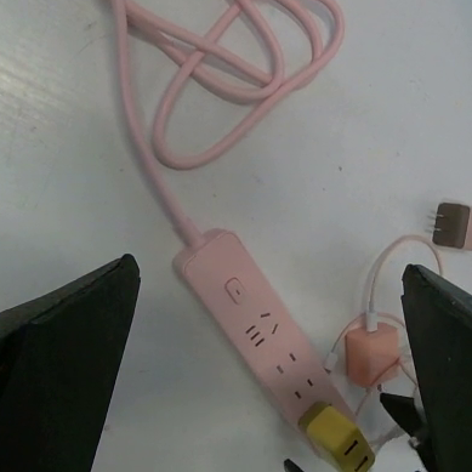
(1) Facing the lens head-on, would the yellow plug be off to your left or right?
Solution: left
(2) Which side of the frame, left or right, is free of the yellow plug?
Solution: left
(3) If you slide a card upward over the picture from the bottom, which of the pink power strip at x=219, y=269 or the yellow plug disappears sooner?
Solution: the yellow plug
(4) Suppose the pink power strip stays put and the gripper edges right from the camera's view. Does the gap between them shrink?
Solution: no
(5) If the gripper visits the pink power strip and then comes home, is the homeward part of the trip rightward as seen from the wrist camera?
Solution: yes
